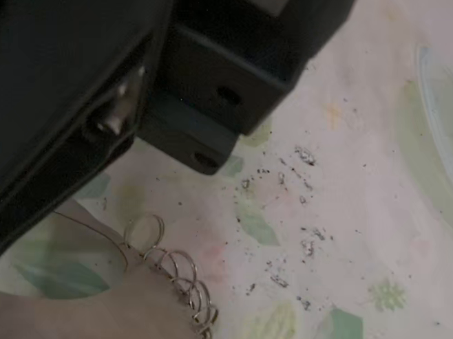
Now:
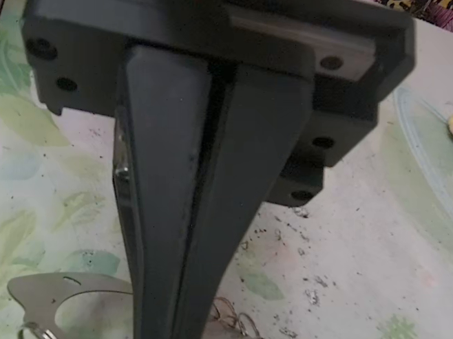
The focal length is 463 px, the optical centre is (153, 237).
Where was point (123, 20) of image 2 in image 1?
moved
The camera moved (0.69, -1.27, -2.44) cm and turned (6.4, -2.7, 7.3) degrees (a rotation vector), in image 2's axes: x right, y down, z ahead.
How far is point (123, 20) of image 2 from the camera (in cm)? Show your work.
Same point in image 1: it moved, so can't triangulate
Estimated depth: about 10.6 cm
